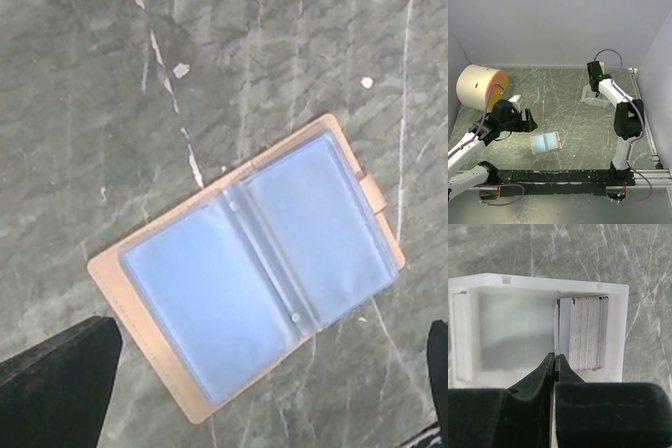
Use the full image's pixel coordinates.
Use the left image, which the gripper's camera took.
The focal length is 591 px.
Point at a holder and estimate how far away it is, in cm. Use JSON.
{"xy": [245, 265], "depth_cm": 31.3}
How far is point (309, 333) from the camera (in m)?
0.33
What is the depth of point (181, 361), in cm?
30.3
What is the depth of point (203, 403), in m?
0.32
